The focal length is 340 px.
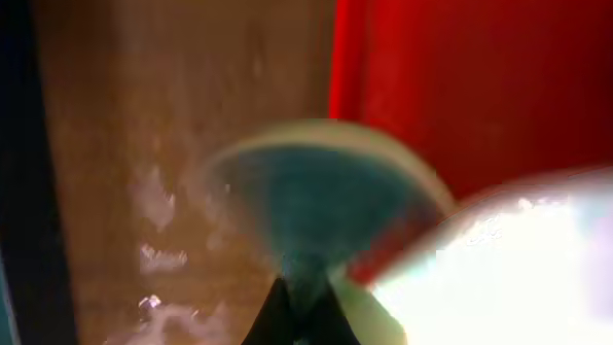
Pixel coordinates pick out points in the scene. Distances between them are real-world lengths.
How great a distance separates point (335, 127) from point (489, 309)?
0.125 meters

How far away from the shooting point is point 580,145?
6.12 inches

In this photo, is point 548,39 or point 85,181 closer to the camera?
point 548,39

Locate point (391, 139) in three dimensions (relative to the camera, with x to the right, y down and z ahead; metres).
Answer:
(0.040, -0.016, 0.160)

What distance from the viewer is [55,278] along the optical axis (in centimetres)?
17.8

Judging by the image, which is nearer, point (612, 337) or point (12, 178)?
point (12, 178)

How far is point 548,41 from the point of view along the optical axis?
0.148 m

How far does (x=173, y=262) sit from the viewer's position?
0.182m

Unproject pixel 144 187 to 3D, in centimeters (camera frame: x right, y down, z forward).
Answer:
(-8.5, 0.8, 17.4)

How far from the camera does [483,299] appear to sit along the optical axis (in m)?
0.173

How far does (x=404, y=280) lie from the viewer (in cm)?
17.3

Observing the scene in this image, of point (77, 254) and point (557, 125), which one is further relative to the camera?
point (77, 254)

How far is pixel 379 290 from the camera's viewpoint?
0.174 meters

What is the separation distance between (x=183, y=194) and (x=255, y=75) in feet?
0.234

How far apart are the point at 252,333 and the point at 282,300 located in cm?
1.3

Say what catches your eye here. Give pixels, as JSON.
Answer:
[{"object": "teal-green sponge", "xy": [325, 193]}]

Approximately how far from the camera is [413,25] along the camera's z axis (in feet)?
0.492

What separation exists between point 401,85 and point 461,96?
0.028m
